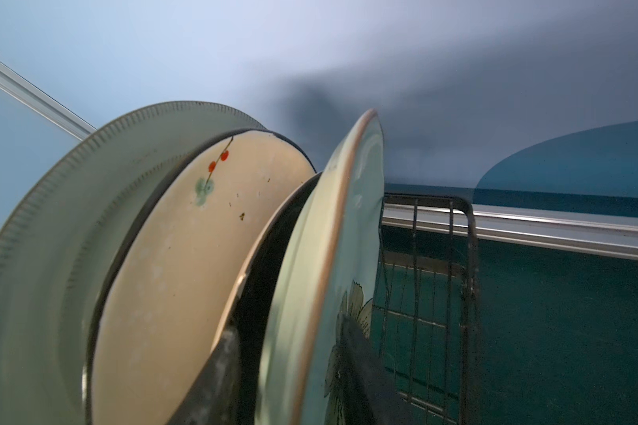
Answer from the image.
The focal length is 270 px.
<question>how far away is the plate at pixel (326, 278) from the camera in this shot
Options: 5 centimeters | 8 centimeters</question>
<answer>8 centimeters</answer>
<question>For the fingers to point straight at the plate at pixel (326, 278), how much horizontal and vertical travel is needed?
Options: 1 centimeter right, 3 centimeters down | 1 centimeter right, 3 centimeters up</question>
<answer>1 centimeter right, 3 centimeters up</answer>
